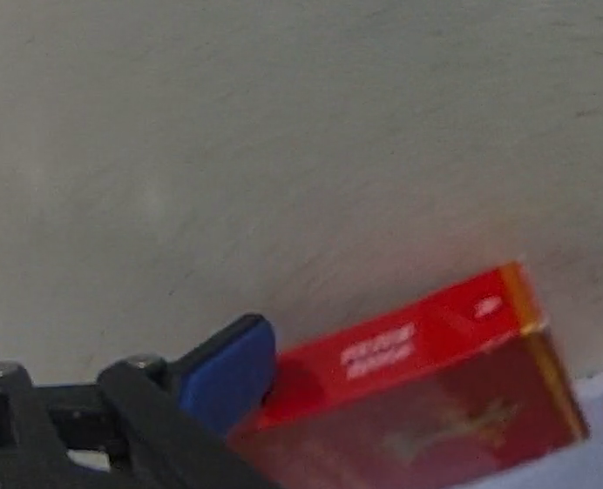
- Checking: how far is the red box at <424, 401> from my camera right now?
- 14.5 cm
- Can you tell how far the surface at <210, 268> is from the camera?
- 14.9 cm
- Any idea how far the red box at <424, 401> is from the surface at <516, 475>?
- 3.5 cm
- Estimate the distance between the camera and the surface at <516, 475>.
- 15.2 cm
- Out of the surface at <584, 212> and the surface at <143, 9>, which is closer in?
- The surface at <143, 9>
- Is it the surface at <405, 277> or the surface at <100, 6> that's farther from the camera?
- The surface at <405, 277>
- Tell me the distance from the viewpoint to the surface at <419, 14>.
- 10.1 cm
